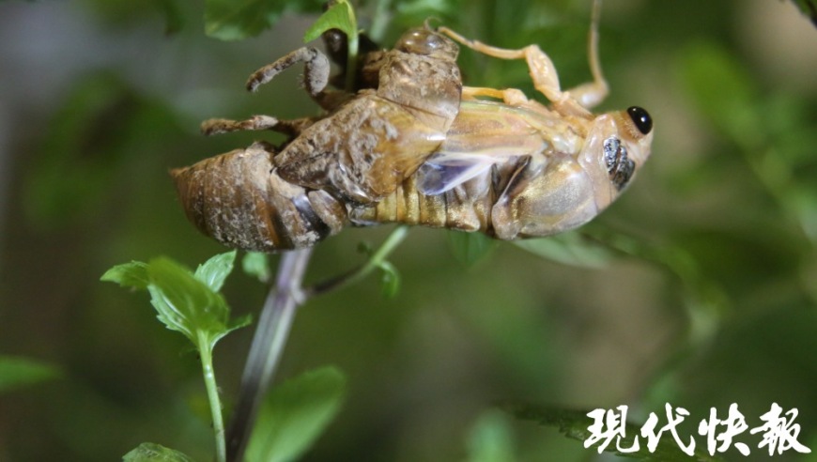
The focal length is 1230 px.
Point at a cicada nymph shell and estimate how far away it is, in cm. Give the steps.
Pixel: (326, 150)
Endpoints: (196, 226), (458, 69)
Span in pixels = sqrt((458 - 196)^2 + (226 - 69)^2) = 305 px
Physical span: about 3.3 cm
Distance = focal length * physical span / span in pixels = 1230 * 3.3 / 305 = 13.3 cm
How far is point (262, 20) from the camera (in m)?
0.136
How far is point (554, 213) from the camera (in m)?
0.141
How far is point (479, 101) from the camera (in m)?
0.139
